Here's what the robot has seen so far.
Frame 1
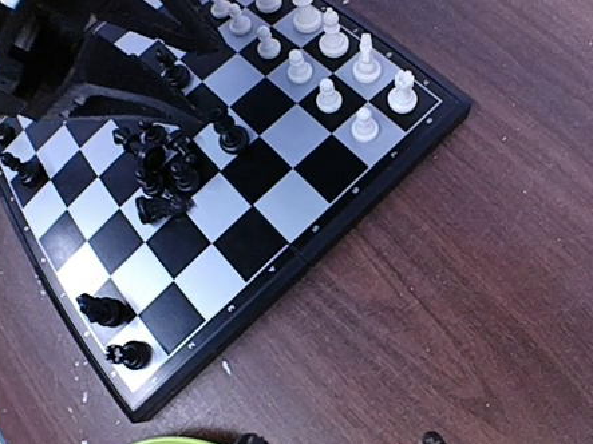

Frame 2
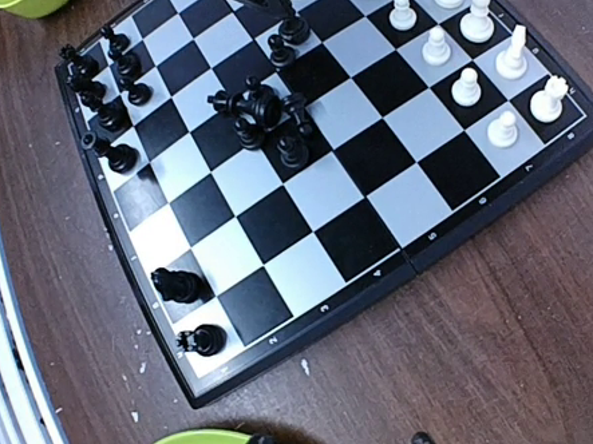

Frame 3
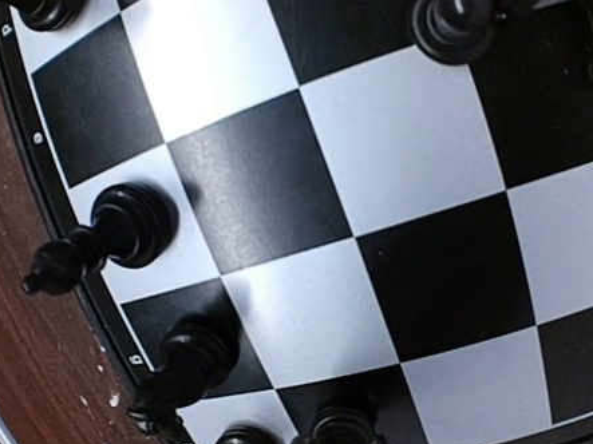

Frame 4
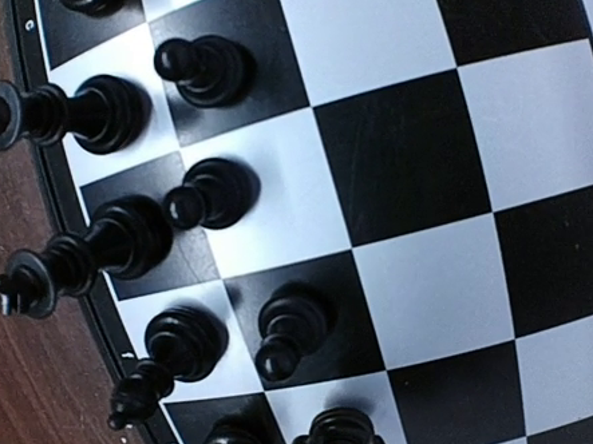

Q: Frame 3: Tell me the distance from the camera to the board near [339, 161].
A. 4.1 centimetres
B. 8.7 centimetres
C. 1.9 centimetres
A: B
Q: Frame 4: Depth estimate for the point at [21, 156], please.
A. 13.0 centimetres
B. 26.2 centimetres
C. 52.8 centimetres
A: A
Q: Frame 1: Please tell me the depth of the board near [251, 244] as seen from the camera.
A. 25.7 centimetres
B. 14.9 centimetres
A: A
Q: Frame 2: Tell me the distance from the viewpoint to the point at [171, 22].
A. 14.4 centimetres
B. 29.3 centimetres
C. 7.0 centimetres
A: B
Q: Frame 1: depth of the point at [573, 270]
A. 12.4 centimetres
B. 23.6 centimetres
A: B
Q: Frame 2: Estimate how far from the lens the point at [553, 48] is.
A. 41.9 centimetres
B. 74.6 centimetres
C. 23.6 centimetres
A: C
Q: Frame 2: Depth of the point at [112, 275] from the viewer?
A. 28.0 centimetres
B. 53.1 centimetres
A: A
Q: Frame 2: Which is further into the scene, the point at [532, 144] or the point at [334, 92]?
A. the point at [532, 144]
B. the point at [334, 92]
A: B
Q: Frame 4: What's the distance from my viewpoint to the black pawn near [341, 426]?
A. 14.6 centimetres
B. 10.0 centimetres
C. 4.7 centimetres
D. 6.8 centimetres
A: B
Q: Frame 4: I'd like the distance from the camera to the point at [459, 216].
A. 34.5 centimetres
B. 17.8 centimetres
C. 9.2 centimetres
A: C
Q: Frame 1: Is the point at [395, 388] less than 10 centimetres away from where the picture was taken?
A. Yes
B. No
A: B
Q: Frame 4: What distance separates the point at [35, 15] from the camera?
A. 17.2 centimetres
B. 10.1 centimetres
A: B
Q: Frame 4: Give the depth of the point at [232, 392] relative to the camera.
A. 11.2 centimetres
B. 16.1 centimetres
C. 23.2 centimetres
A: A
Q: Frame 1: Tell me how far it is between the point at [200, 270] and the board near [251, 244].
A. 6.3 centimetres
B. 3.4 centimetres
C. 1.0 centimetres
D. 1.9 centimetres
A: B
